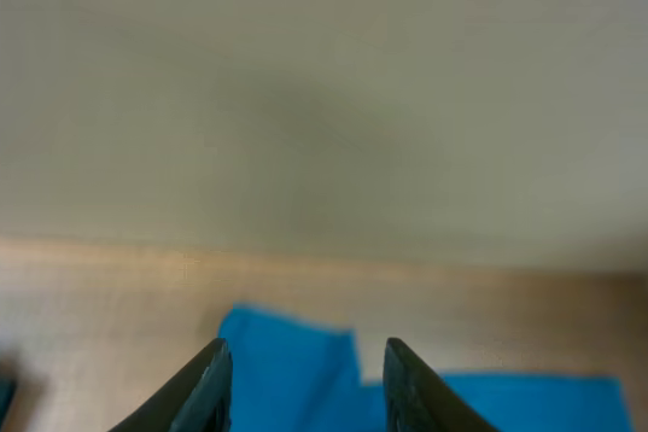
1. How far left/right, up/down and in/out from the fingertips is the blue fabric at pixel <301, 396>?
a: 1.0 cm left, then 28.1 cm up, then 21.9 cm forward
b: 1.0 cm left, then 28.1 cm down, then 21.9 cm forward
b
